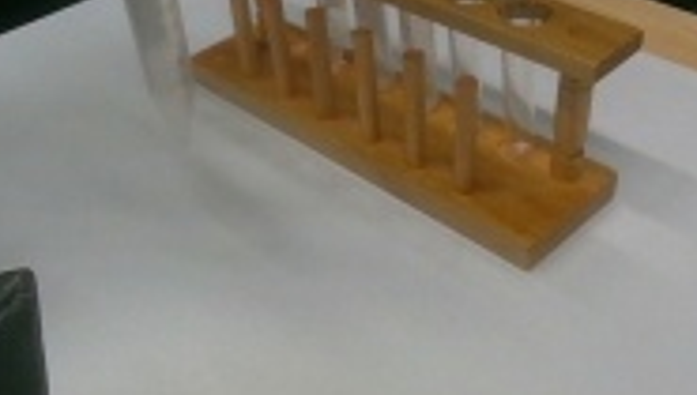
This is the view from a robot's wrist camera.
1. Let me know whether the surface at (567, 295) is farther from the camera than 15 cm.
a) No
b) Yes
b
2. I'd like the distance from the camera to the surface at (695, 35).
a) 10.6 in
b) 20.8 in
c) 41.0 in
b
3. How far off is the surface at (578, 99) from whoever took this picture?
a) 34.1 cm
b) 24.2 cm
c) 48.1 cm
a
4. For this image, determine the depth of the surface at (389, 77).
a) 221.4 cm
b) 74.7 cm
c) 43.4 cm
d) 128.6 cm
c
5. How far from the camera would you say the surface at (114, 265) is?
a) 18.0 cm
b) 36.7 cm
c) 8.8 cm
b
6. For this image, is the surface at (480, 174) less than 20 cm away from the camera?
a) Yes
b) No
b
